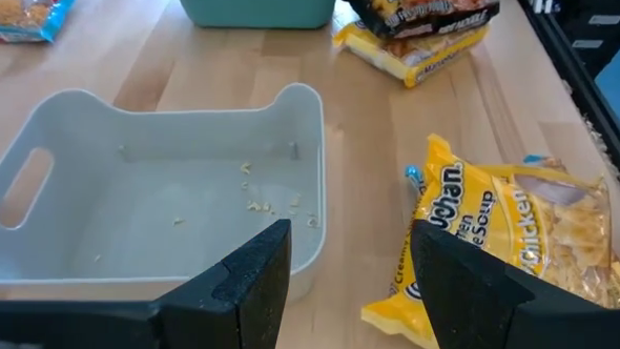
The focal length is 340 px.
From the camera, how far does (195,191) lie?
0.283m

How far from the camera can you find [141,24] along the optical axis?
0.429 metres

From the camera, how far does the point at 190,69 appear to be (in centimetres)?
37.8

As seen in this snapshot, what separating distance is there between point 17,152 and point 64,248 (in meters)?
0.077

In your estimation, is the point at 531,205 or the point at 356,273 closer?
the point at 531,205

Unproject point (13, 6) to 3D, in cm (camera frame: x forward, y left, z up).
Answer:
(39.1, 33.7, 19.0)

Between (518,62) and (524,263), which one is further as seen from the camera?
(518,62)

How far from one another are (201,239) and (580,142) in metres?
0.345

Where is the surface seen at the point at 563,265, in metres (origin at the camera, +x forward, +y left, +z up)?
(0.171, -0.131, -0.047)

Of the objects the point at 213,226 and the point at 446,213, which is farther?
the point at 213,226

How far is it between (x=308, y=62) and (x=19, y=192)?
296 mm

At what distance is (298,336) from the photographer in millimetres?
223

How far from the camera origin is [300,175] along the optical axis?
0.291 meters

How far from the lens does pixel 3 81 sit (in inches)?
14.70

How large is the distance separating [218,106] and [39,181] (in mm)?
168

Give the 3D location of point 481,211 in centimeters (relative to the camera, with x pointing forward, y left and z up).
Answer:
(20.1, -10.3, -2.2)

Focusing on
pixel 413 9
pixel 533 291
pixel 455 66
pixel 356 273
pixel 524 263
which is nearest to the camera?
pixel 533 291

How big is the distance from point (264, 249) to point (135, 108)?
0.323 meters

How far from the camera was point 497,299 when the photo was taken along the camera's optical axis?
0.198 ft

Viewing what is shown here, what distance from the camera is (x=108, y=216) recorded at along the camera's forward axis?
0.274 m

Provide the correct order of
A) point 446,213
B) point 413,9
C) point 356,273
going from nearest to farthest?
point 446,213 → point 356,273 → point 413,9

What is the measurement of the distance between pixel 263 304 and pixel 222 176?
227 mm

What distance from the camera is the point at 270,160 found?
29.4 cm
